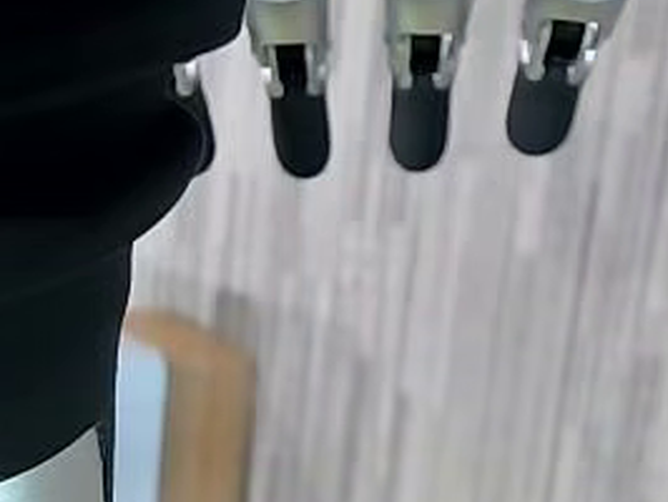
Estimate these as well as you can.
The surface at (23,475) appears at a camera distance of 7.7 centimeters.
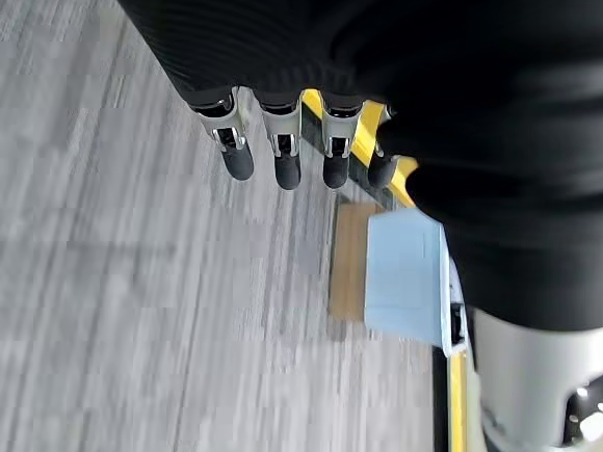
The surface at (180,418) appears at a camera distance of 54.5 centimeters.
